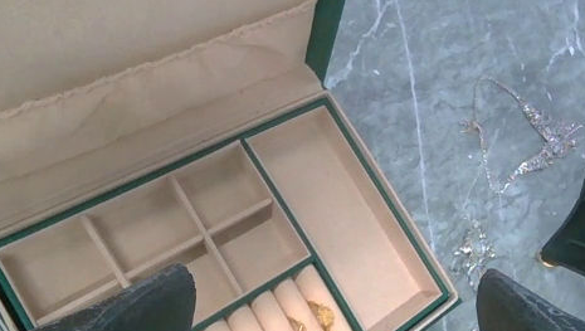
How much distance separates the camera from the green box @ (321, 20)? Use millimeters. ~343 mm
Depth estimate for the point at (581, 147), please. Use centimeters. ~50.5 cm
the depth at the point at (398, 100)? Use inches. ~18.2 in
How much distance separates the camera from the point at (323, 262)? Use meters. ~0.344 m
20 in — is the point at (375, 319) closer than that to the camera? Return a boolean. True
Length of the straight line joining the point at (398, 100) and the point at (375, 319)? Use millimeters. ~200 mm
